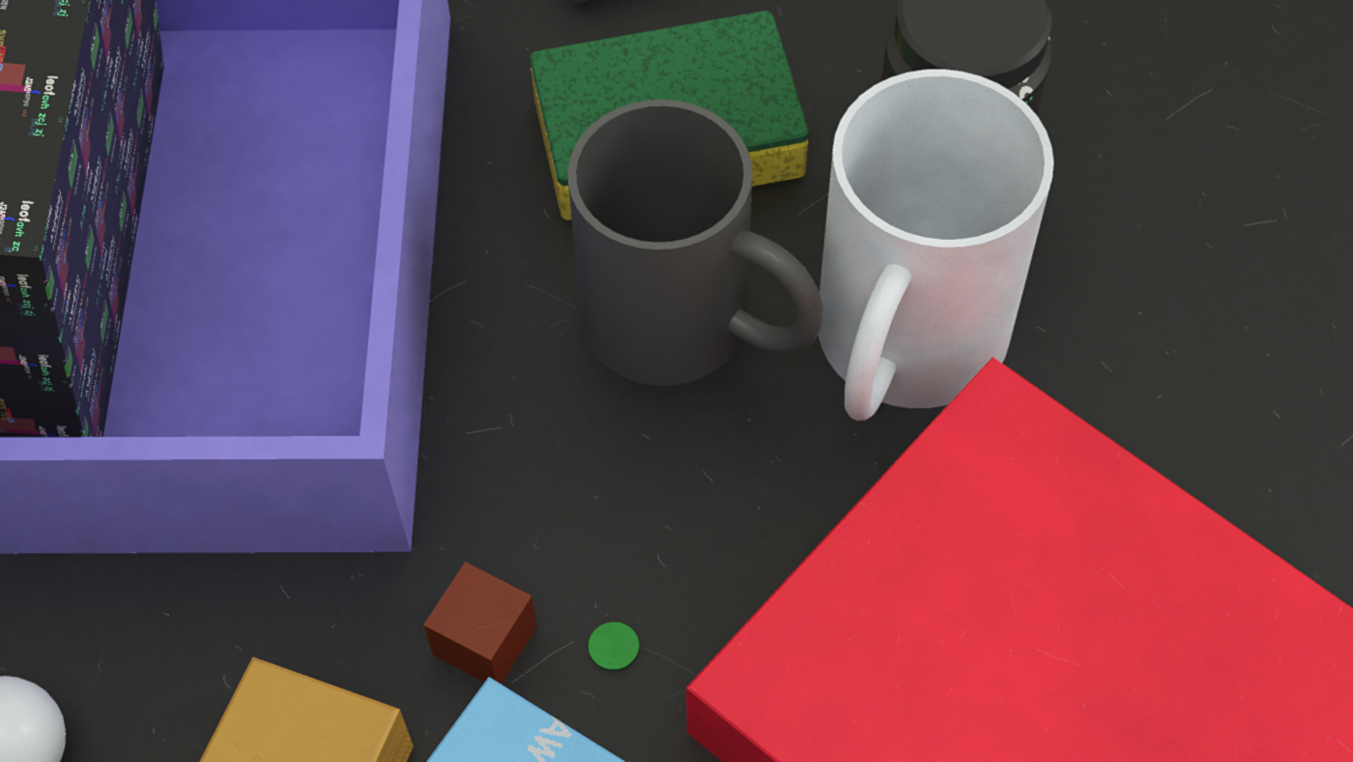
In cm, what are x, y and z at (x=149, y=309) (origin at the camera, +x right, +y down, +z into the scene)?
(-21.2, -2.9, 80.4)

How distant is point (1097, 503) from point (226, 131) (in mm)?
397

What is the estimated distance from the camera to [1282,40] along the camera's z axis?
34.32 inches

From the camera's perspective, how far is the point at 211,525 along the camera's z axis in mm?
733

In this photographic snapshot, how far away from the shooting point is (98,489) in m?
0.708

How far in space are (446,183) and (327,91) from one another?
0.071 metres

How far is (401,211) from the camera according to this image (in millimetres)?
740

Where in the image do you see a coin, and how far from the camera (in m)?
(614, 646), 0.730 m

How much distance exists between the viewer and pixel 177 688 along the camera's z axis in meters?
0.726

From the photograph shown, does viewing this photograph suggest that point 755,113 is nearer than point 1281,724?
No

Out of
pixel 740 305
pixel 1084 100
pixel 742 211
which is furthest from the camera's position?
pixel 1084 100

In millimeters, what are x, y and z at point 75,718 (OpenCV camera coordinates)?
(-217, 122, 721)

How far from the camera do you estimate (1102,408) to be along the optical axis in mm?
780

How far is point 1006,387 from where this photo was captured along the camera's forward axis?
0.734 metres

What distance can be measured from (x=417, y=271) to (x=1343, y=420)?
36.5 cm

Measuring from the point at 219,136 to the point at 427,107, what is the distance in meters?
0.102

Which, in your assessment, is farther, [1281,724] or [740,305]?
[740,305]

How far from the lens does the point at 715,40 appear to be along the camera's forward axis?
83.5 cm
